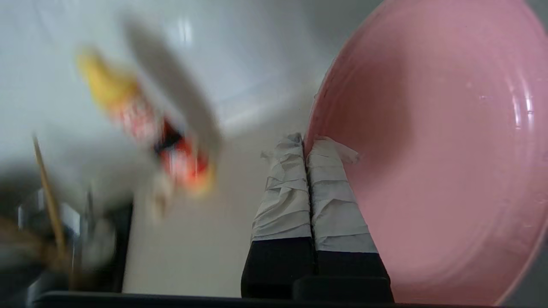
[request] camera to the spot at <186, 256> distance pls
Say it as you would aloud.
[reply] Thirty-six centimetres
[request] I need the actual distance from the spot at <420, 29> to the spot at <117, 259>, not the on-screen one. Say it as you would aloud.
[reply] Forty-four centimetres
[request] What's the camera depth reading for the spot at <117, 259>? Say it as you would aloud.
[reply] Thirty-nine centimetres
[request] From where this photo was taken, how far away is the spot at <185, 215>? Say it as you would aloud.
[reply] Forty-one centimetres
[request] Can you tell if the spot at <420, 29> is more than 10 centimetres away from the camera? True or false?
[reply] True
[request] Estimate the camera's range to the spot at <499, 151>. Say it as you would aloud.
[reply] Nineteen centimetres
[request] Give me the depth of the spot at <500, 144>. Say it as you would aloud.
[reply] Nineteen centimetres
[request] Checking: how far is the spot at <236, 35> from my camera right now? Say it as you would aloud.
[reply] Forty-three centimetres
